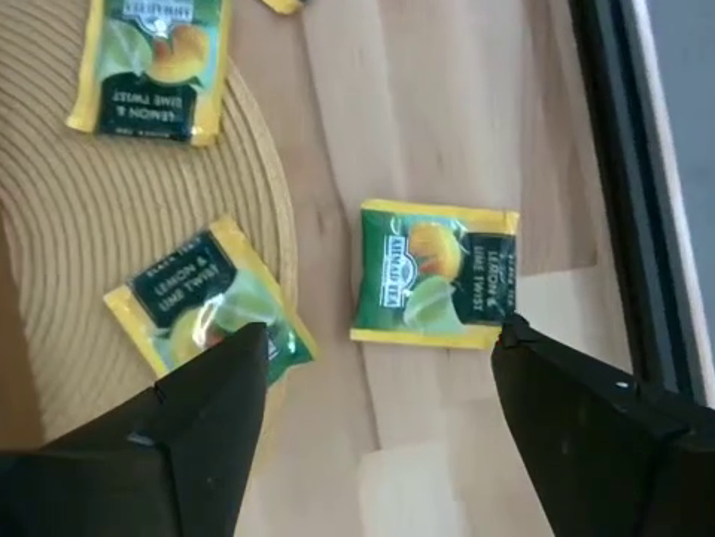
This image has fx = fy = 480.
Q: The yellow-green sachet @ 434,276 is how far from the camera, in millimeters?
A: 225 mm
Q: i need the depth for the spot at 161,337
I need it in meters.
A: 0.208 m
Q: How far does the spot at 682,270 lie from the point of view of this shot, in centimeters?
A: 22.4 cm
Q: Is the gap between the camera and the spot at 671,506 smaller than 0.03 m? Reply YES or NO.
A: NO
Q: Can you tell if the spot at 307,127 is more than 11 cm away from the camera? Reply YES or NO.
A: YES
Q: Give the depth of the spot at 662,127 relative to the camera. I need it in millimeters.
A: 228 mm
